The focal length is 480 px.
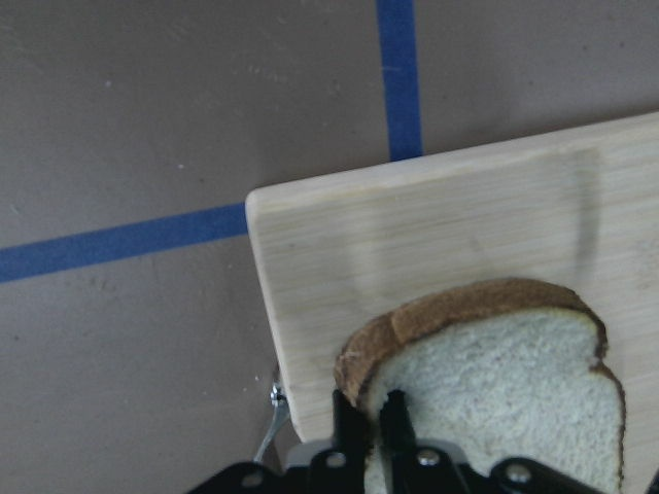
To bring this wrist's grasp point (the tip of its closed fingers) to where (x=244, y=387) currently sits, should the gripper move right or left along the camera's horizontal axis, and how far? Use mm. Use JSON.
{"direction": "left", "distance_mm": 41}

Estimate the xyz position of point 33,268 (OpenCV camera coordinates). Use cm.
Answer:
(-8.4, 0.6, 13.4)

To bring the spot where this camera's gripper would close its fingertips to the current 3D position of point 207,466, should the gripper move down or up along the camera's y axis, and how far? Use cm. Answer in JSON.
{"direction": "down", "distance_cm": 2.2}

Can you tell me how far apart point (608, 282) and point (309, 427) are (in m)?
0.107

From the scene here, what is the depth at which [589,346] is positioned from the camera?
143 mm

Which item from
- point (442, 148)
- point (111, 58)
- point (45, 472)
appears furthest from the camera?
point (45, 472)

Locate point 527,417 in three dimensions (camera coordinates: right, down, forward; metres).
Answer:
(0.062, 0.054, 0.151)

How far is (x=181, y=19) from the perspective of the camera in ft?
0.382

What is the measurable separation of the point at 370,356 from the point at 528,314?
46mm

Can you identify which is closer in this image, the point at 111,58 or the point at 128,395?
the point at 111,58

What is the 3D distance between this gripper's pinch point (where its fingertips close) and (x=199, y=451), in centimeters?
6.2

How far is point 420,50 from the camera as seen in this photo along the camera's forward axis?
12.9 cm

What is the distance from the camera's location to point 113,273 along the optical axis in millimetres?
139

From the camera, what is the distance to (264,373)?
163mm

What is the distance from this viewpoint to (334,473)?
0.353ft

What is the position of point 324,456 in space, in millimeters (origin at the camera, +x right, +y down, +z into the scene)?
(-2, 50, 114)

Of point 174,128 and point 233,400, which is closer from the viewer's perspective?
point 174,128

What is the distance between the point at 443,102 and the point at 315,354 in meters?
0.082

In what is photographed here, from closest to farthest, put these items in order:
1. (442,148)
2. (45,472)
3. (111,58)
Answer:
(111,58) < (442,148) < (45,472)

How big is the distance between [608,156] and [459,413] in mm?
86

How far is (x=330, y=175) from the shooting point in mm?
137

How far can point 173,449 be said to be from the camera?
0.168 meters

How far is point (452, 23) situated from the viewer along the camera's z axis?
0.127 meters

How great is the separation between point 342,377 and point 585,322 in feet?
0.240

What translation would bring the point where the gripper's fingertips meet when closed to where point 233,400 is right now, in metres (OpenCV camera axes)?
(-0.046, -0.005, 0.004)

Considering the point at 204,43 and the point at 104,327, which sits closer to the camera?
the point at 204,43
